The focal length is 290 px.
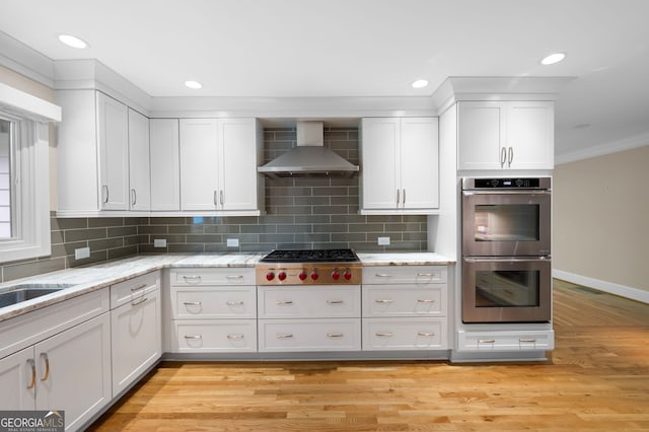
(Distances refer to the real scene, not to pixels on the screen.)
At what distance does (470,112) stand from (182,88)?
256cm

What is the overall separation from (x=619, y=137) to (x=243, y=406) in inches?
240

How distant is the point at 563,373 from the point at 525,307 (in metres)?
0.58

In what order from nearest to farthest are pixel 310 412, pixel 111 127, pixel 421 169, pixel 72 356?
pixel 72 356, pixel 310 412, pixel 111 127, pixel 421 169

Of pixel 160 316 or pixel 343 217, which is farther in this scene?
pixel 343 217

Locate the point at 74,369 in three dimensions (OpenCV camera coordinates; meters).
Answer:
(-1.43, 0.88, 1.68)

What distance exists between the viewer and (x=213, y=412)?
6.68 feet

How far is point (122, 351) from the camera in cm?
208

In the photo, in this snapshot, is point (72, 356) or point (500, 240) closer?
point (72, 356)

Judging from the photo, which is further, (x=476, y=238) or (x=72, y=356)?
(x=476, y=238)

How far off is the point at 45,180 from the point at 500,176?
3622 mm

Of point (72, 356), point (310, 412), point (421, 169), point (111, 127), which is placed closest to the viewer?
point (72, 356)

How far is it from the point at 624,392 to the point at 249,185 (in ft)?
11.4

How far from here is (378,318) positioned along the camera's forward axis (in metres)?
2.63

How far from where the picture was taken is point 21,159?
2.08 metres

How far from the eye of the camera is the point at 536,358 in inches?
104

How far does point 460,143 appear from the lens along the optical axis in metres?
2.57

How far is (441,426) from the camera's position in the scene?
74.3 inches

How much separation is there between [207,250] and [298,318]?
1345 millimetres

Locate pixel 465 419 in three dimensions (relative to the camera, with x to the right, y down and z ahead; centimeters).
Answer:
(94, 134, 194)

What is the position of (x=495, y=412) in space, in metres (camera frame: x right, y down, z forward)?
(1.17, 1.34, 2.01)

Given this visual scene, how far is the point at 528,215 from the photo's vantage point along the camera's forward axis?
8.30 ft

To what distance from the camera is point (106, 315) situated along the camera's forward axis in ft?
6.36
